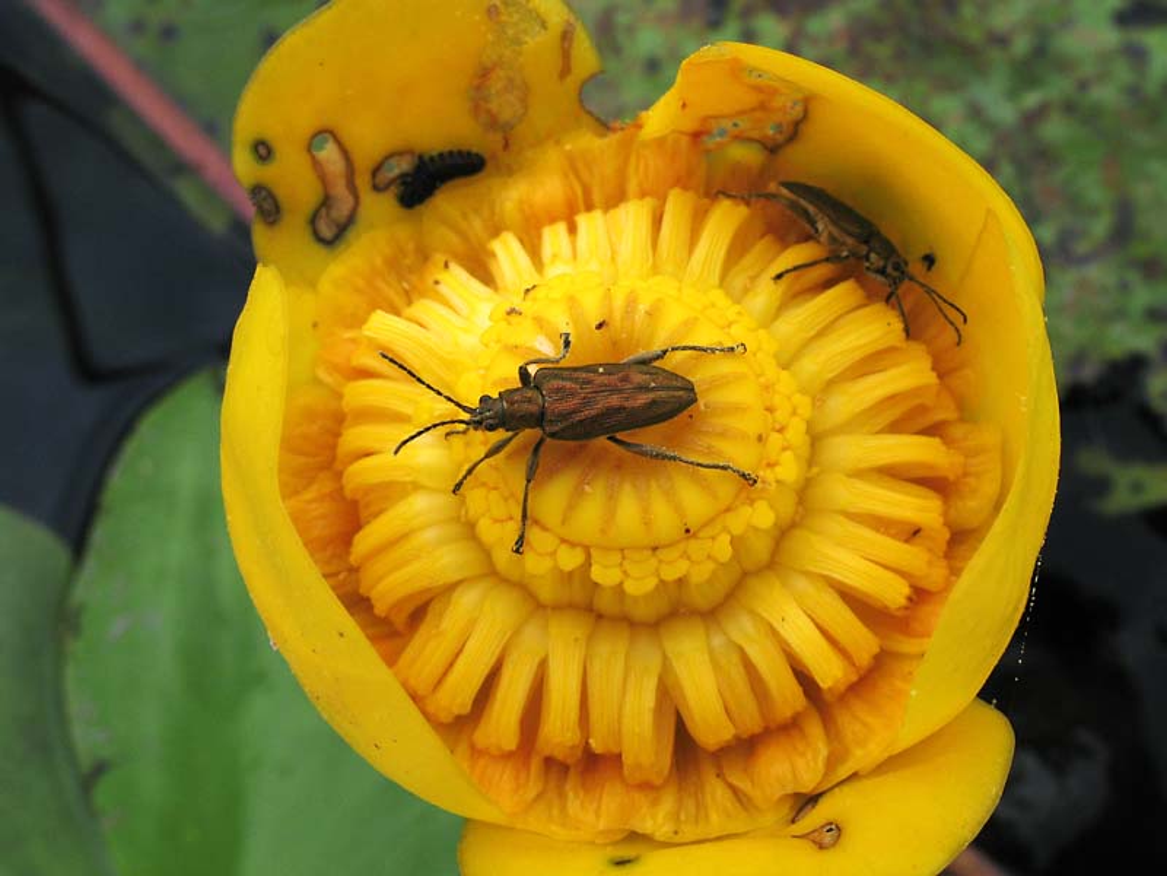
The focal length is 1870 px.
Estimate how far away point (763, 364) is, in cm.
9.1
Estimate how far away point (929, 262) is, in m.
0.093
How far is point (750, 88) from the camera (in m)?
0.091
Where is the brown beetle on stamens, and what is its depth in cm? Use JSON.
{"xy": [579, 409], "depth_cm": 8.5}
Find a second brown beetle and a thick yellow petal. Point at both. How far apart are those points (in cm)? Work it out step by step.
Second brown beetle: at (854, 246), depth: about 9.1 cm
Thick yellow petal: at (967, 272), depth: about 9.1 cm
Difference across the image: about 0.6 cm
Depth difference = 9.1 - 9.1 = 0.0 cm
Straight-line distance = sqrt(difference across the image^2 + depth difference^2) = sqrt(0.6^2 + 0.0^2) = 0.6 cm
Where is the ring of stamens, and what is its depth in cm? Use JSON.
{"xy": [645, 546], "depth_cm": 8.7}
